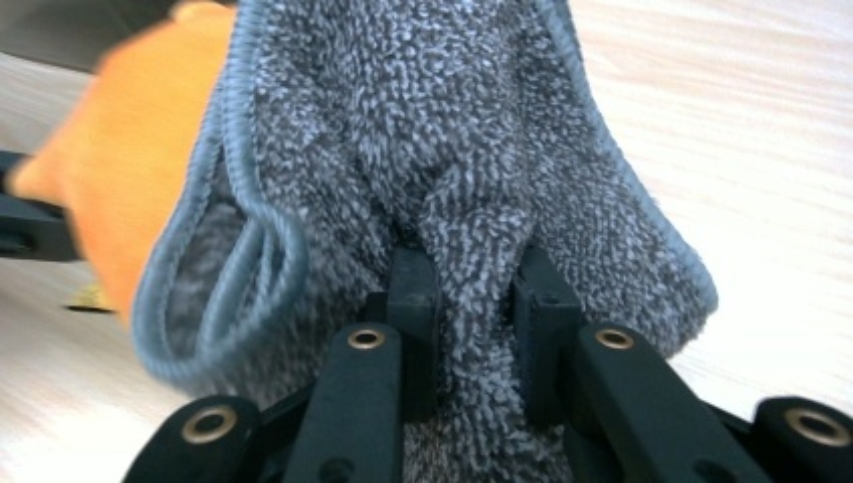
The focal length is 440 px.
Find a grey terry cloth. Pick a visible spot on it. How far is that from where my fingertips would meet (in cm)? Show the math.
Where the fingertips would meet: at (459, 274), depth: about 11.2 cm
Grey terry cloth: at (403, 117), depth: about 9.1 cm
Ahead = object depth - fingertip depth = 9.1 - 11.2 = -2.1 cm
Right of the fingertips: about -1.3 cm
Down from the fingertips: about -3.4 cm
Straight-line distance = sqrt(ahead^2 + right^2 + down^2) = sqrt((-2.1)^2 + (-1.3)^2 + (-3.4)^2) = 4.2 cm
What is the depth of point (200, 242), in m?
0.093
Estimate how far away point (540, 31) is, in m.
0.113
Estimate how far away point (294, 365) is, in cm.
9.1
